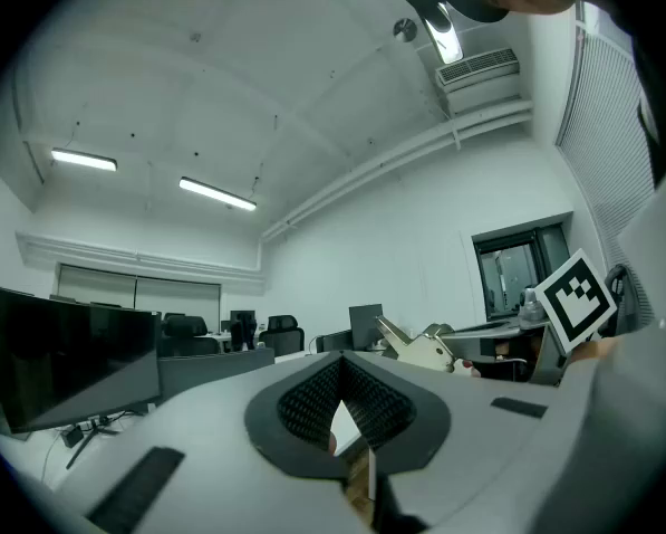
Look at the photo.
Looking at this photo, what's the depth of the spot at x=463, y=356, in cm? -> 14.5 cm
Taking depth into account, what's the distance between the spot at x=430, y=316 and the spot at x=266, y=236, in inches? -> 139.8 in
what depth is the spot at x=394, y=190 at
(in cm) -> 214.1 cm
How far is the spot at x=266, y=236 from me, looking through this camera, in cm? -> 371.0 cm
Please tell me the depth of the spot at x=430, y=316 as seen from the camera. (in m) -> 1.635 m
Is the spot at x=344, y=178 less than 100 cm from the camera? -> no
